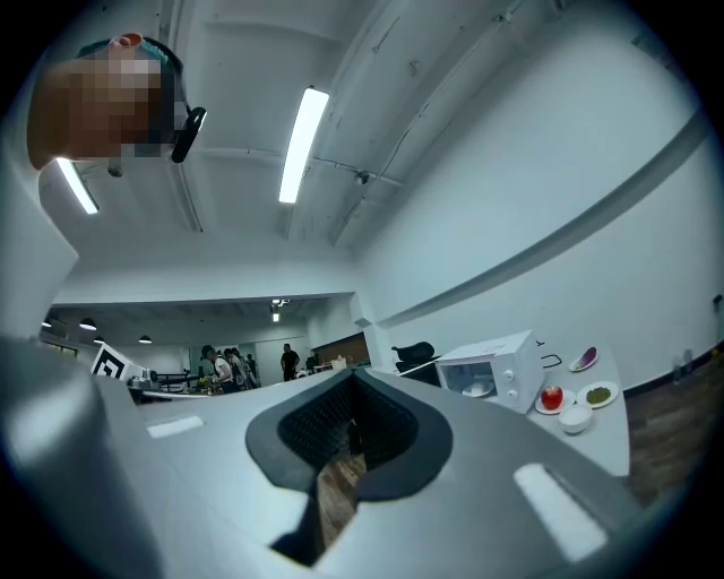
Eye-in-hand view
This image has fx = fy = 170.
1. Guess how far the plate near (x=475, y=388) is from the lens. Reply in plain English.
The depth is 2 ft.
2. The point at (x=488, y=346) and the point at (x=391, y=136): which one is nearer to the camera? Reply in plain English.
That's the point at (x=488, y=346).
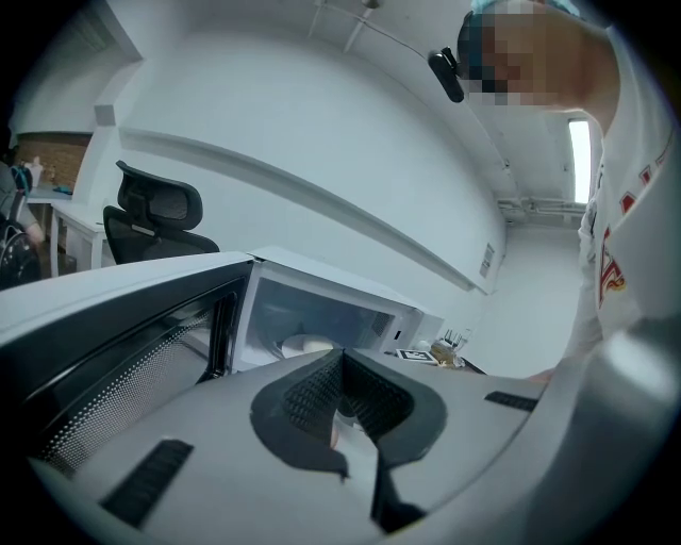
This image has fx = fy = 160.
3. Guess how far the point at (x=419, y=187) is from the lens. Reply in plain English.
The depth is 5 ft.
4. The point at (x=482, y=275) and the point at (x=246, y=148): which one is nearer to the camera? Reply in plain English.
That's the point at (x=246, y=148).
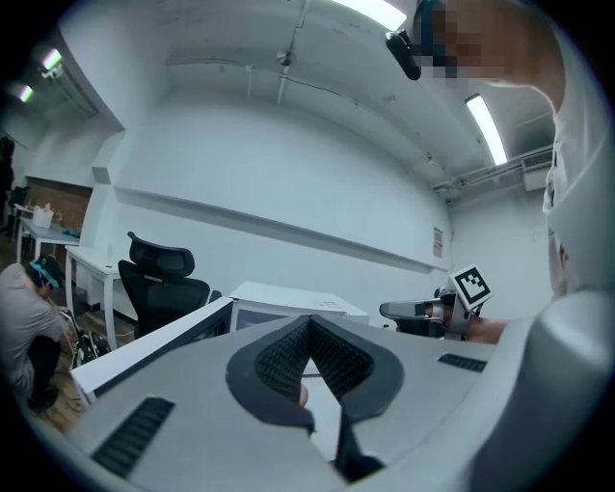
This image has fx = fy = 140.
5. Guess how far the point at (x=347, y=168) is from the lens. Reply in plain English.
The depth is 5 ft.
6. The point at (x=430, y=269) and the microwave near (x=289, y=303): which one is nearer to the camera? Reply in plain English.
That's the microwave near (x=289, y=303).
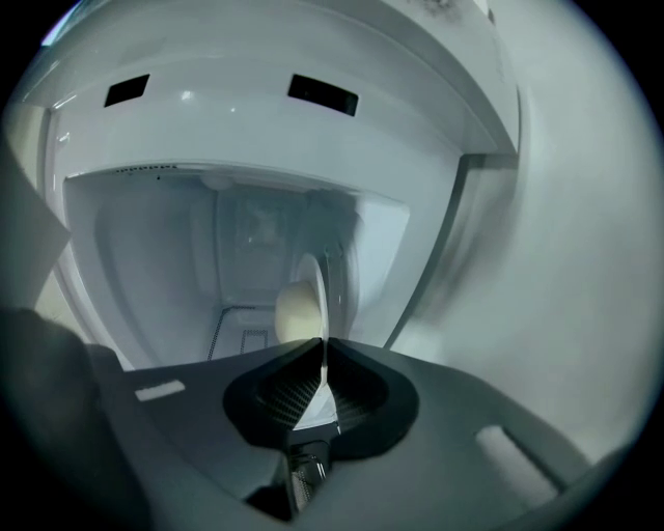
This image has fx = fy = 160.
7. Guess how far the point at (x=275, y=274) is from the lens. Reply in plain English.
The depth is 1 ft.
8. The point at (x=269, y=214) and the point at (x=291, y=267): which one is nearer to the camera? Reply in plain English.
That's the point at (x=269, y=214).
